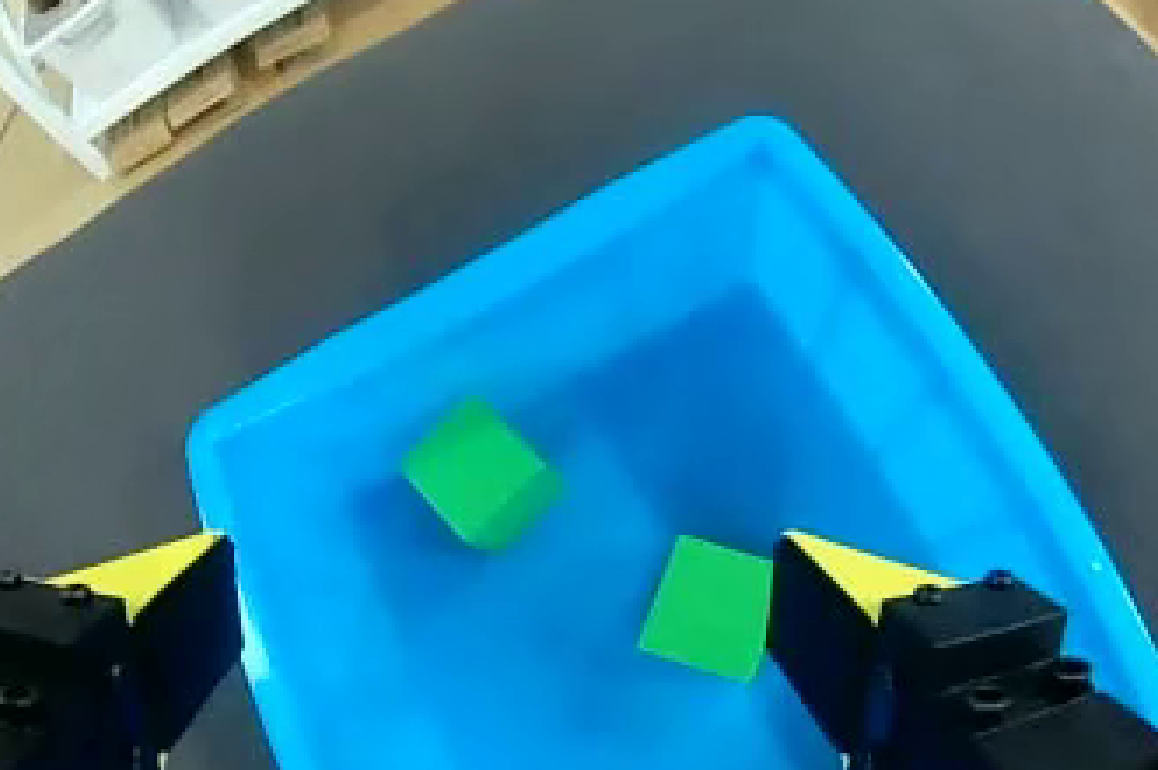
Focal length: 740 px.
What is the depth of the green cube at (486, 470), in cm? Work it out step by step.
Physical span ≈ 2.9 cm
Endpoints: (440, 518), (519, 438)
Apparent span = √((519 - 440)² + (518 - 438)²) = 112 px
Depth = focal length · physical span / apparent span = 740 · 2.9 / 112 = 19.2 cm
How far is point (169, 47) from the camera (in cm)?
127.7
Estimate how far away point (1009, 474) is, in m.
0.12
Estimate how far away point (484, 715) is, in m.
0.18
